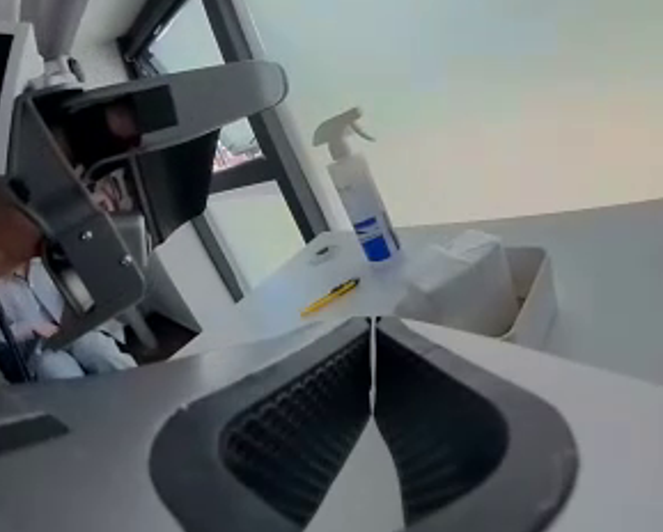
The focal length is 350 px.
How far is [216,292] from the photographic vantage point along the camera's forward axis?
1.987 m

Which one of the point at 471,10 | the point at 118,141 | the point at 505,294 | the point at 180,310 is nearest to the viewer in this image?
the point at 118,141

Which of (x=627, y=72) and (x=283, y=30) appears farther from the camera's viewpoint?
(x=283, y=30)

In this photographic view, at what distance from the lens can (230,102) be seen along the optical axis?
15.1cm

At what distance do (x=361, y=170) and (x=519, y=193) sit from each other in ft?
1.731

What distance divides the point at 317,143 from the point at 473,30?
486mm

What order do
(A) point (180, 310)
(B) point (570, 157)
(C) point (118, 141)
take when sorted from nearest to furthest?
1. (C) point (118, 141)
2. (B) point (570, 157)
3. (A) point (180, 310)

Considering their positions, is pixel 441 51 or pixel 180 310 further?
pixel 180 310

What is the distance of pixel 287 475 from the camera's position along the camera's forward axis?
0.091 meters

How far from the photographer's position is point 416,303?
0.311 metres

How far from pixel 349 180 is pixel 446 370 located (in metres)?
0.439

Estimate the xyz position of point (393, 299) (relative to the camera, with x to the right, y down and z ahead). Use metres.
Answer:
(0.081, 0.046, 0.468)

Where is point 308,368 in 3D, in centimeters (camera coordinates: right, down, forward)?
(-0.6, 2.6, 9.3)

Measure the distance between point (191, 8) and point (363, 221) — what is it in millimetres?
1230

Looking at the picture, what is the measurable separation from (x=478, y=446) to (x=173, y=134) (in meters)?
0.159

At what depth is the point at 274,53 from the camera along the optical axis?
98.9 centimetres

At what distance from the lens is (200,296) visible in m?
1.931

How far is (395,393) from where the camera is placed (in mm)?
108

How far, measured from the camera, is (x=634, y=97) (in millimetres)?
492

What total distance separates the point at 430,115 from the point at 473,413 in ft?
2.842

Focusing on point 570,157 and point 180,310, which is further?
point 180,310

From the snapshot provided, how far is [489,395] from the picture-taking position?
73mm

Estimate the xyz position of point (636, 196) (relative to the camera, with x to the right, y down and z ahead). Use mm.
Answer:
(693, -114, 613)
